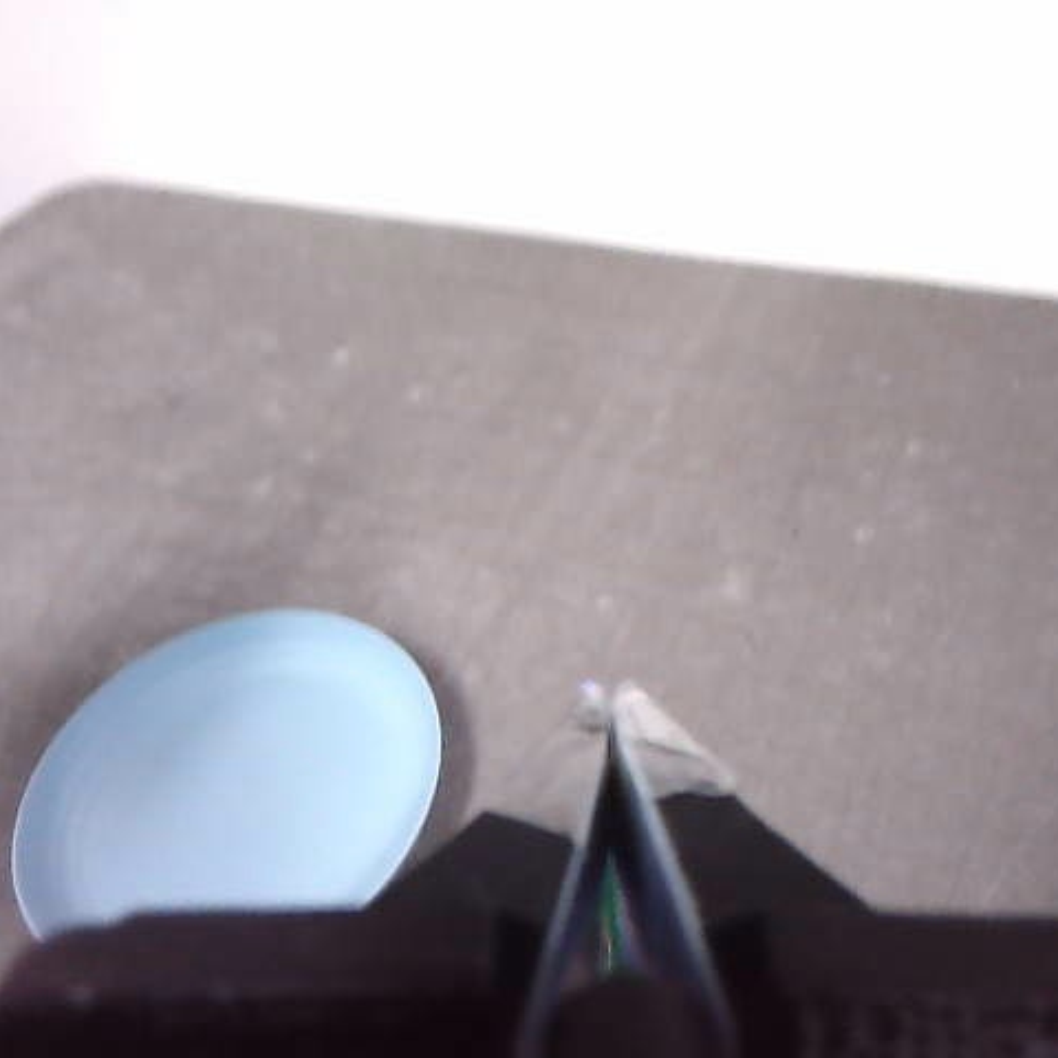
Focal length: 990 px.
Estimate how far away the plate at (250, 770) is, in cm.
46.2
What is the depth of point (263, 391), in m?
0.718
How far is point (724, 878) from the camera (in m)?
0.084
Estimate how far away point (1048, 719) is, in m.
0.491
